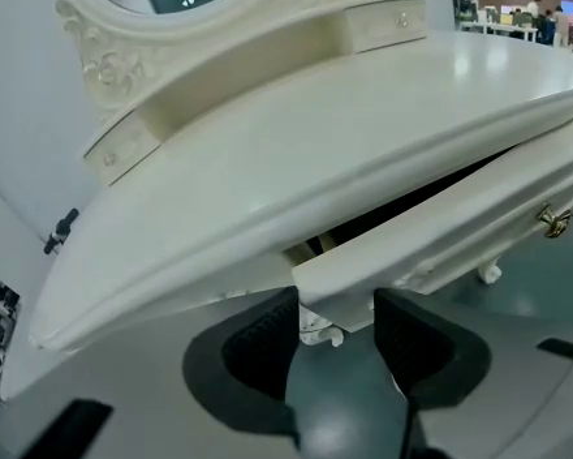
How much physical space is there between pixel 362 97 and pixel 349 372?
0.79 meters

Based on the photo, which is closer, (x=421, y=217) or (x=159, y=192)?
(x=421, y=217)

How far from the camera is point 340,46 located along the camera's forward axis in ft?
0.81

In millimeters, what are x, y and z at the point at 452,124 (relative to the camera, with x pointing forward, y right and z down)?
(63, 78, -48)

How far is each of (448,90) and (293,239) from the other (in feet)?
0.49

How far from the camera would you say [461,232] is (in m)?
0.08

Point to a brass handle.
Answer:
[550,221]

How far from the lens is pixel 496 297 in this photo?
0.40 meters

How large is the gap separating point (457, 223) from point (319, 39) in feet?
1.26

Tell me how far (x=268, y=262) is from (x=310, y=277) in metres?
0.04

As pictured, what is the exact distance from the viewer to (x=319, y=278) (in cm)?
9.6

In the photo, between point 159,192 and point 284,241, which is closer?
point 284,241

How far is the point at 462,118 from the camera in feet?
0.20

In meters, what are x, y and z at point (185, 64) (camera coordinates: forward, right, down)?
(0.230, -0.169, -0.235)

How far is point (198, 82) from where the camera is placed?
306mm

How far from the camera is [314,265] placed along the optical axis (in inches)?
3.89

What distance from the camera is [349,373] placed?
60.6 centimetres

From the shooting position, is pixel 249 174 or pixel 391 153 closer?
pixel 391 153
